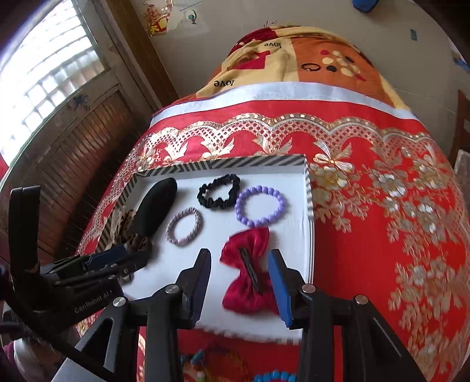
A grasp on the black scrunchie requires a jaw opening of about 63 mm.
The black scrunchie sits 271 mm from the camera.
Seen from the camera, the red bow clip lies at a depth of 165 mm.
Going straight from the tray at x=286, y=173 to the red bow clip at x=245, y=296 covers 179 mm.
